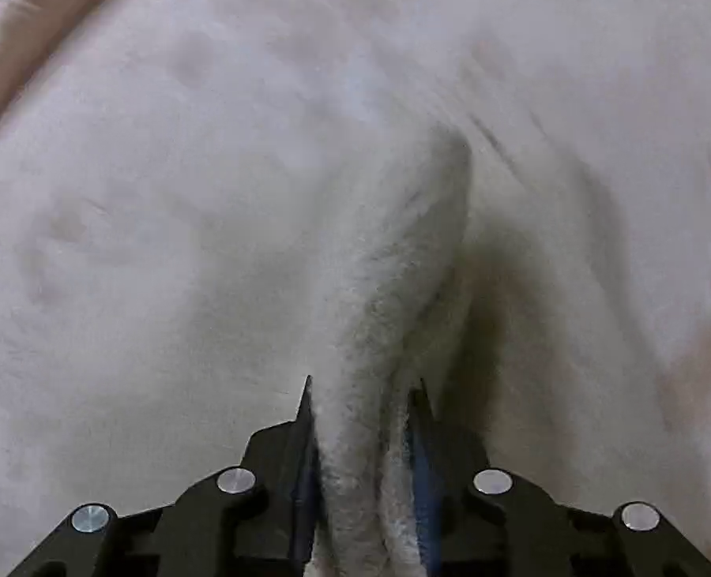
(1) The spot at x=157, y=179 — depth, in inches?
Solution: 13.0 in
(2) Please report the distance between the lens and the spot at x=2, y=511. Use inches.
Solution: 12.8 in
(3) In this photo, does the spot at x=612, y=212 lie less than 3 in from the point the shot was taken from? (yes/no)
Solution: no
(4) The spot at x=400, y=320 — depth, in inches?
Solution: 4.8 in
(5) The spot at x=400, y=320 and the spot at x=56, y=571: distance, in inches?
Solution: 3.8 in
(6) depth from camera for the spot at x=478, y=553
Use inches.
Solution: 2.6 in
